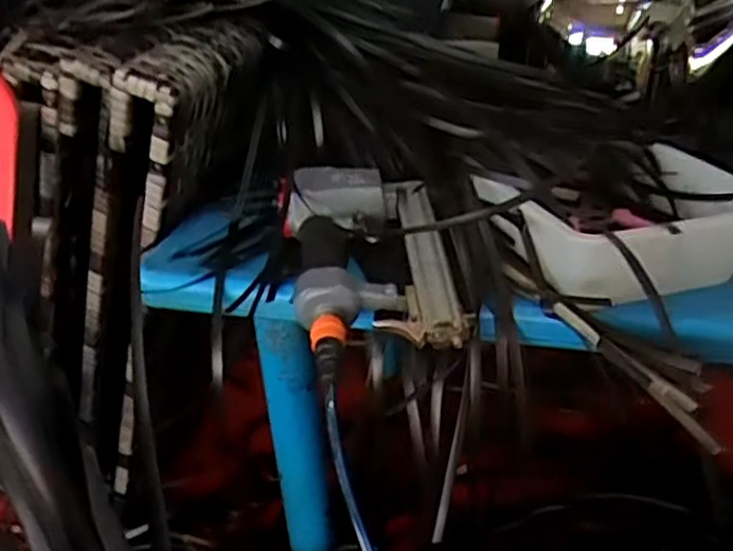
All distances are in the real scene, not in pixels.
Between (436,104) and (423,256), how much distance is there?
0.745 feet

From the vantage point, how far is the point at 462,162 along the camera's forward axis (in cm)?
71.1

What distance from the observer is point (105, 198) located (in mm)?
769

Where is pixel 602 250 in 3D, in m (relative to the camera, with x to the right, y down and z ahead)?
(0.184, -0.019, 0.568)

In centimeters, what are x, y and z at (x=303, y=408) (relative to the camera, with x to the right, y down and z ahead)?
(-7.1, 15.1, 82.4)

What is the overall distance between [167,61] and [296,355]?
323 mm

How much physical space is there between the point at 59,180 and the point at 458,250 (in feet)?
1.47

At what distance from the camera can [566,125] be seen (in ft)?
2.47

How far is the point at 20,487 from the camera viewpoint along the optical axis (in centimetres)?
22.9

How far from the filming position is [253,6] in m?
0.88

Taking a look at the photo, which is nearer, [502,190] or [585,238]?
[585,238]

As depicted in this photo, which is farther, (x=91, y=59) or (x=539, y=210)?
(x=91, y=59)

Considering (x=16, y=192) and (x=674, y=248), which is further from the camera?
(x=16, y=192)

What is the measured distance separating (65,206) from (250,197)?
203 mm

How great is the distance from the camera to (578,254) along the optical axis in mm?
584

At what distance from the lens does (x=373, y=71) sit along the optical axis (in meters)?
0.77

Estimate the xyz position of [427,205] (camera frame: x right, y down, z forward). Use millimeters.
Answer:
(59, -68, 704)

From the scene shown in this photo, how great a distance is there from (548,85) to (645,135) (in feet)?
0.38

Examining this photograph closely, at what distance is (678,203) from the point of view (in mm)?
694

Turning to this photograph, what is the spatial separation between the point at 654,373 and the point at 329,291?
255 millimetres

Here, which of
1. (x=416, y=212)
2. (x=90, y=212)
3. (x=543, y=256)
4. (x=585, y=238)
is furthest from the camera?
(x=90, y=212)

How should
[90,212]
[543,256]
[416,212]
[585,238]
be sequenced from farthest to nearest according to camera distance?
[90,212]
[416,212]
[543,256]
[585,238]

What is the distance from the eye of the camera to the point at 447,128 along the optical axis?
0.74 meters
